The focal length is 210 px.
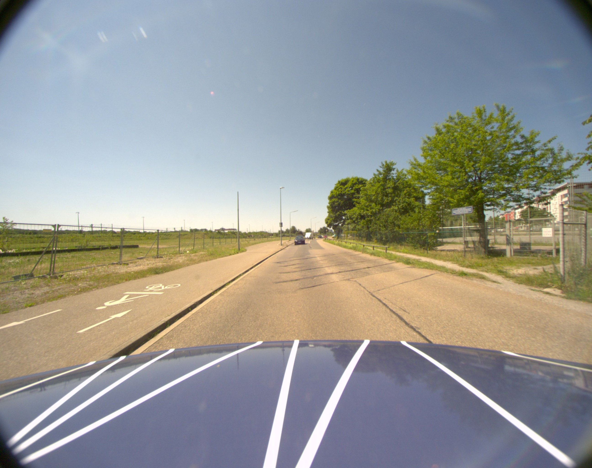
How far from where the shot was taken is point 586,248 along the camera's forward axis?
5.97 m

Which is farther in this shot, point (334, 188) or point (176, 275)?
point (334, 188)

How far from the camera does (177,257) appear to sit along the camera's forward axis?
52.8 feet

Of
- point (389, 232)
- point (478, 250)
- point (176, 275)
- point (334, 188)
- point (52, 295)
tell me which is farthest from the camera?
point (334, 188)

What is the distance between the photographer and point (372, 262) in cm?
1153

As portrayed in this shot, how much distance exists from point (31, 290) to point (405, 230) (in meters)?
20.5

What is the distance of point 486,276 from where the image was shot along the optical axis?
24.7 feet

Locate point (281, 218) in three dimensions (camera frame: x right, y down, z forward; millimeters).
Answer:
(-2302, -2667, 31091)

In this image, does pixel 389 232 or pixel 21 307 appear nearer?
pixel 21 307

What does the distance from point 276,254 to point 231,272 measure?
8.89 metres

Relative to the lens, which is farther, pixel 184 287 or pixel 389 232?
pixel 389 232

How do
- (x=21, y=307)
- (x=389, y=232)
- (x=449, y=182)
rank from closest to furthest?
(x=21, y=307) < (x=449, y=182) < (x=389, y=232)

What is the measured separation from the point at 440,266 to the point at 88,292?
13.4 m

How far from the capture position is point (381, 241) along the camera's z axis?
23.6 metres

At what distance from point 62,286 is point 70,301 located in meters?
2.51

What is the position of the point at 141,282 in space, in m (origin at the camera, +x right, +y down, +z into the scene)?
(-5.46, 1.62, 7.31)

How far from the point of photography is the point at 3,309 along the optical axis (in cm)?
461

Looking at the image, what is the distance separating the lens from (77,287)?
257 inches

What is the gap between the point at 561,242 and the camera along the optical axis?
4964 mm

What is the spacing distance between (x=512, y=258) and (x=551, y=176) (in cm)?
541

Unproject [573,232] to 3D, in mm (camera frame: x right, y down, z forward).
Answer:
(7349, -103, 5526)

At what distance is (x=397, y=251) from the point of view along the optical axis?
1726cm

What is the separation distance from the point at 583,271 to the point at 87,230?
1695cm
